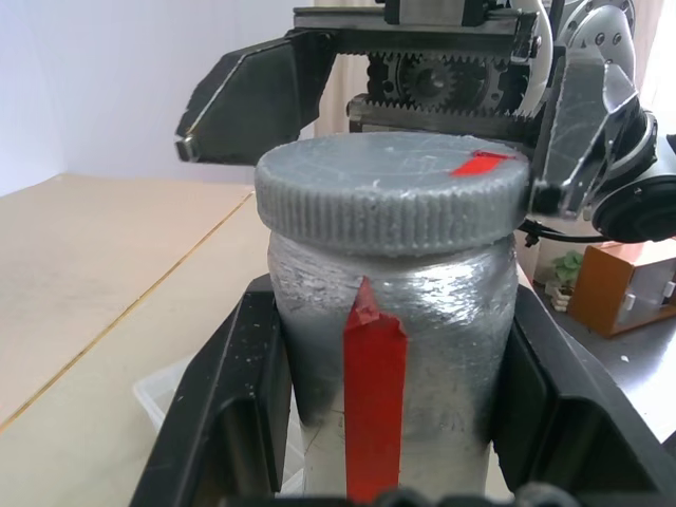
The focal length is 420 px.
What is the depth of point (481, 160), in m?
0.067
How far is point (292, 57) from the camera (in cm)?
11.7
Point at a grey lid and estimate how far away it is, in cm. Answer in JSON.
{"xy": [376, 192], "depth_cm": 5.5}
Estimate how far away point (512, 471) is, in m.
0.069
